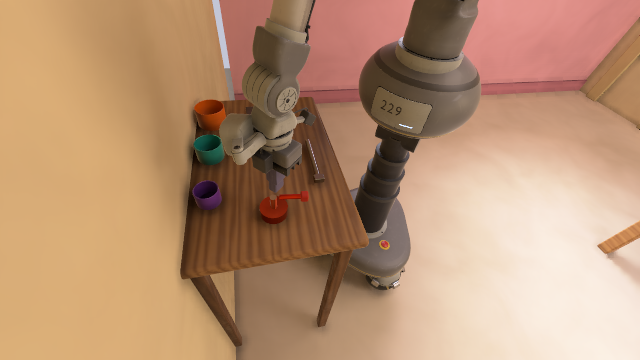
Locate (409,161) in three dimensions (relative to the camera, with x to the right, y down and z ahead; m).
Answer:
(0.667, -0.138, 2.005)

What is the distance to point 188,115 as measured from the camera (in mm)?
760

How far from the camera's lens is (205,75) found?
1.147 metres

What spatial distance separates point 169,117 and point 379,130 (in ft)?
1.991

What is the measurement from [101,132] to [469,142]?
244.3 centimetres

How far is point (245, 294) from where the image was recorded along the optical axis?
1266 mm

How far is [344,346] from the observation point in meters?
1.158

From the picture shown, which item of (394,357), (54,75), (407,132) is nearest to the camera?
(54,75)

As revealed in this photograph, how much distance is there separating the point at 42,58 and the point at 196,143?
50.1cm

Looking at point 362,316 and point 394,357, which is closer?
point 394,357

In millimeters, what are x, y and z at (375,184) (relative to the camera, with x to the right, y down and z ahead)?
(210, 17, 1016)

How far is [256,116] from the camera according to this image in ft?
1.466

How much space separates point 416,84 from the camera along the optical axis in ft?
2.112

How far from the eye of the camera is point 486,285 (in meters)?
1.401

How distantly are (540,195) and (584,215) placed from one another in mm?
269

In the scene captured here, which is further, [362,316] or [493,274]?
[493,274]

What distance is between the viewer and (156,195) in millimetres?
462

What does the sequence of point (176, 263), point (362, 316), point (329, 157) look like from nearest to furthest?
1. point (176, 263)
2. point (329, 157)
3. point (362, 316)

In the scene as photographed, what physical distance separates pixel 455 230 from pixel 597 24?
104.39 inches

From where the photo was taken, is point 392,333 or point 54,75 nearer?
point 54,75

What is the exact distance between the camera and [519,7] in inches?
87.14

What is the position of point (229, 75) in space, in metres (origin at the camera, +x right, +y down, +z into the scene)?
(-0.883, -1.020, 2.627)

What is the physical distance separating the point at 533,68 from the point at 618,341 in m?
2.505
